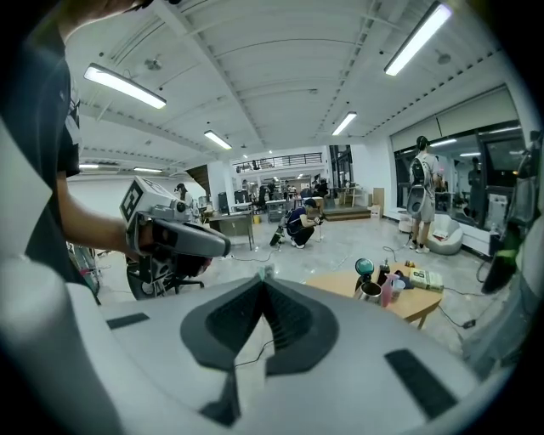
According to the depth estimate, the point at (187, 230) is 0.14 m from the camera.
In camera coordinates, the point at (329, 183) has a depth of 4.78 m.
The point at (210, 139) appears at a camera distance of 3.18 m.
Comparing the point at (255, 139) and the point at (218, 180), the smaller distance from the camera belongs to the point at (255, 139).
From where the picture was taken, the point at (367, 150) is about 3.55 m away.
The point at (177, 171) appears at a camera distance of 4.34 m.
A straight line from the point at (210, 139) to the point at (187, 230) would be 4.06 m long.
